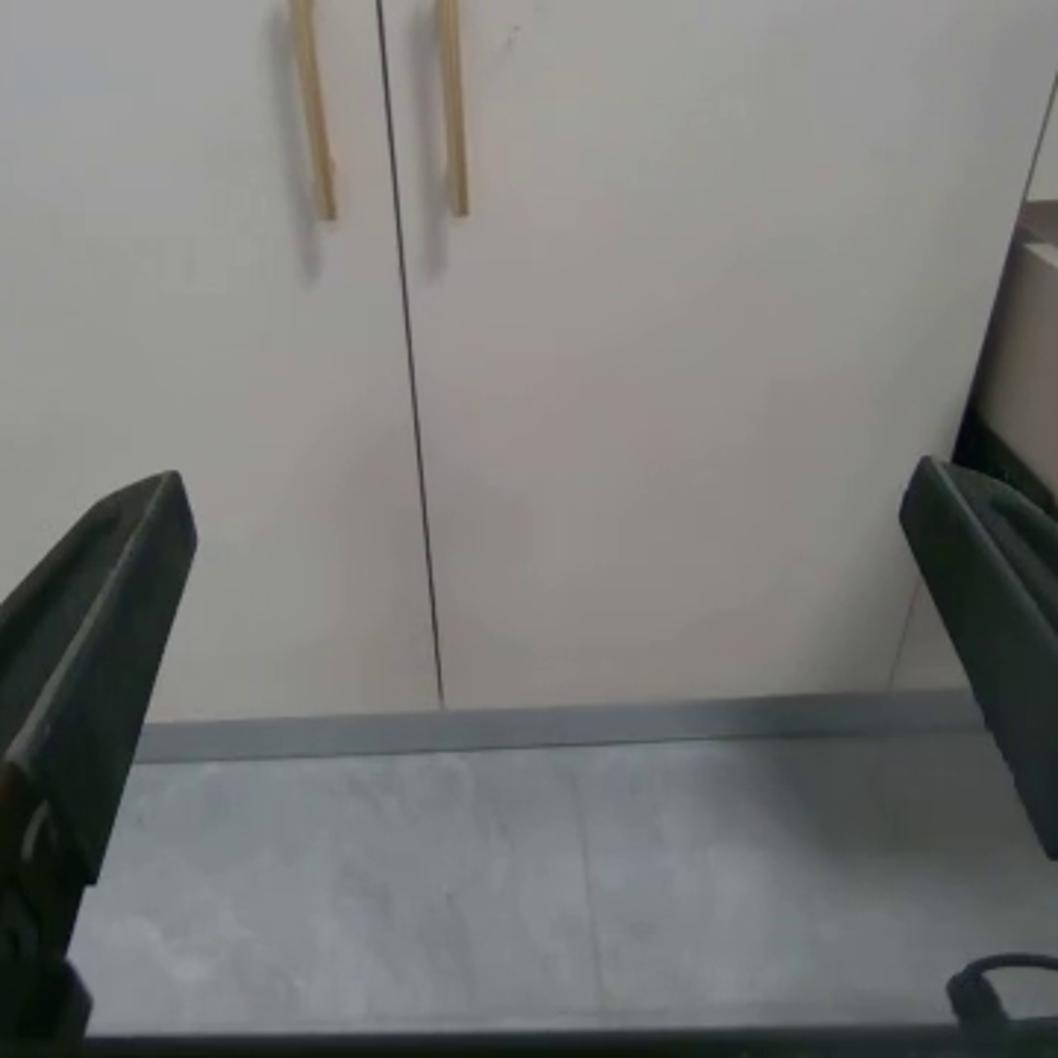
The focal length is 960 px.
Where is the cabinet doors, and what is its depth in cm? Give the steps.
Position in the image: (659, 351)
Edge pixels: (415, 352), (971, 352)
Apparent span = 971 - 415 = 556 px
True span: about 39.6 cm
Distance = focal length * true span / apparent span = 960 * 39.6 / 556 = 68.4 cm
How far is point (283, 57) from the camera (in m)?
0.552
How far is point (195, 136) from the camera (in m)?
0.576
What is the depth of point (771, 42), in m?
0.553
